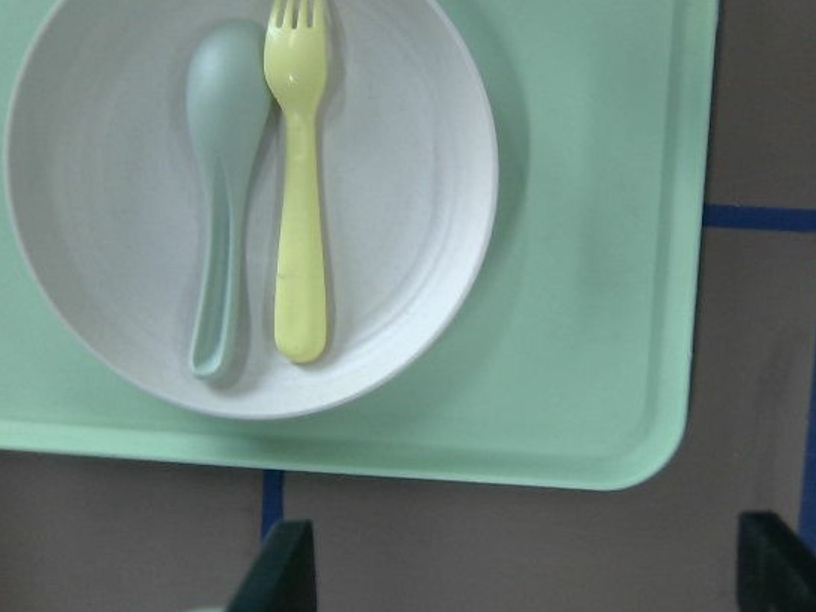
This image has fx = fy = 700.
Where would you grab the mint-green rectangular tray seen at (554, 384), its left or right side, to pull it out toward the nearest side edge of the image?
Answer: right
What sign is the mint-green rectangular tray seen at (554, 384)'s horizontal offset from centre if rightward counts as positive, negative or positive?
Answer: positive
